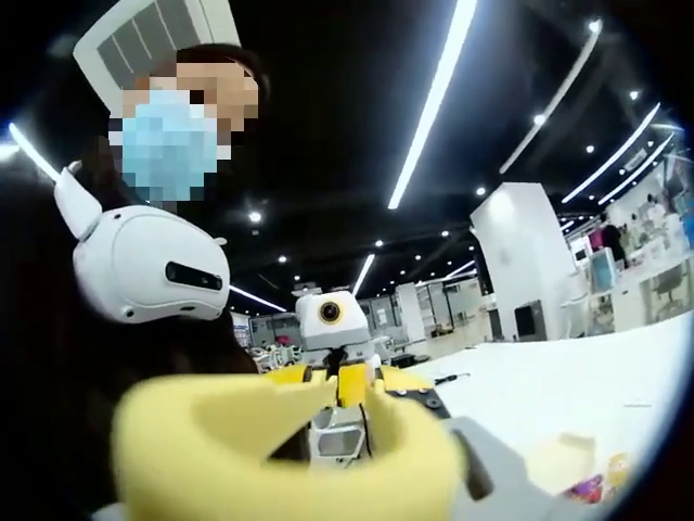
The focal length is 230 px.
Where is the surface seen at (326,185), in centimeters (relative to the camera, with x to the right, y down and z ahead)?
(-19.6, -99.0, 265.5)

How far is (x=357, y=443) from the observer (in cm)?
106.8

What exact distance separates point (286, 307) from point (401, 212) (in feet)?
10.696

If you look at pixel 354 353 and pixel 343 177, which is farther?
pixel 343 177

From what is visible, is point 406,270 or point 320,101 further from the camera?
point 406,270

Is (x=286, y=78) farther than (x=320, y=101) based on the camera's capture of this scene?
No

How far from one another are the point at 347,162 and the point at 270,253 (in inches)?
78.35

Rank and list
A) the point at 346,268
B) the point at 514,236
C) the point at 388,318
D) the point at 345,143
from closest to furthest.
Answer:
the point at 345,143
the point at 514,236
the point at 346,268
the point at 388,318

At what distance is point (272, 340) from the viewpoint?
527.2 centimetres

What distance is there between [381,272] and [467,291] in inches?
98.44

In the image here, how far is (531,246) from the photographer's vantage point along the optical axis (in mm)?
2189

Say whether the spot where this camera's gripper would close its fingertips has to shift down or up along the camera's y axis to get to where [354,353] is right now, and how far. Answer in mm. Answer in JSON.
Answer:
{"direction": "down", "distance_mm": 34}

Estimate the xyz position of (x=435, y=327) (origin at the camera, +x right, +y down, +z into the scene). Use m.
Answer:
(2.497, 1.648, 5.670)

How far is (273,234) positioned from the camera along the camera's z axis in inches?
135.70

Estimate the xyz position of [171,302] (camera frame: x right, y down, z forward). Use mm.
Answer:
(-150, 31, 157)

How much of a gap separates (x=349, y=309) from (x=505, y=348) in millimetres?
1587

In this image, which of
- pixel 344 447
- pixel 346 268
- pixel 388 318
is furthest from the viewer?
pixel 388 318

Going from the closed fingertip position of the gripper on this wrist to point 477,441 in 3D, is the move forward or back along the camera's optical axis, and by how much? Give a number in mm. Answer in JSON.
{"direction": "back", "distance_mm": 91}

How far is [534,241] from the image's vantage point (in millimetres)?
2207

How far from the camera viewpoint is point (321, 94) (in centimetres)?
153.2

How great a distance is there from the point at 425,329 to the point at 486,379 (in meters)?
5.191

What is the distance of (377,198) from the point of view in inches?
117.10

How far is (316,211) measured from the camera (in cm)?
305.6

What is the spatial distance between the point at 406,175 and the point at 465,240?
3.072 meters

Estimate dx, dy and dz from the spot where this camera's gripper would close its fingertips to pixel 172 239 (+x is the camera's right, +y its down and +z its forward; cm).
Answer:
(-16.4, -8.0, 3.5)

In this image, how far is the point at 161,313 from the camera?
153 millimetres

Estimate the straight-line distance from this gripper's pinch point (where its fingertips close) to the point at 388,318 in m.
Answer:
5.896
